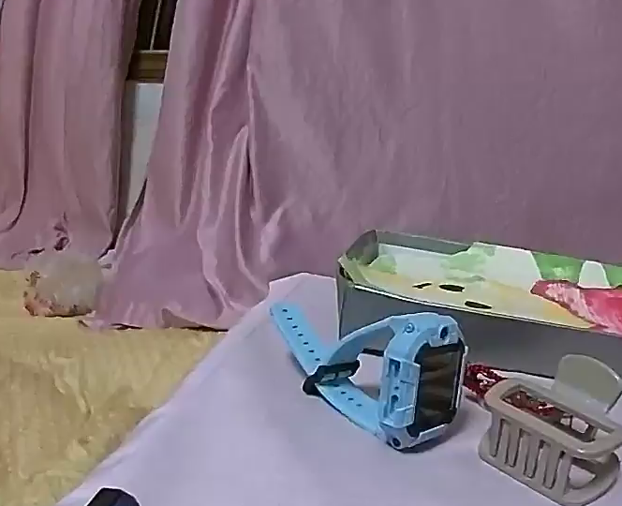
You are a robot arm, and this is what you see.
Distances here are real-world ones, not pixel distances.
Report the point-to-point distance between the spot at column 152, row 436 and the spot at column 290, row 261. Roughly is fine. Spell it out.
Eighty-three centimetres
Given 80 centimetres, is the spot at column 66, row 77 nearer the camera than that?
No
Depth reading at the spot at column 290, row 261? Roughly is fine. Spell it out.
One hundred five centimetres
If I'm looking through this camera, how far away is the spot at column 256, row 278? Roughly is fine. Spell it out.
Ninety-seven centimetres
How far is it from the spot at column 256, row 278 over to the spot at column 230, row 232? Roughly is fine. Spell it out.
Twelve centimetres
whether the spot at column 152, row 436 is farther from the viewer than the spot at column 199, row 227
No
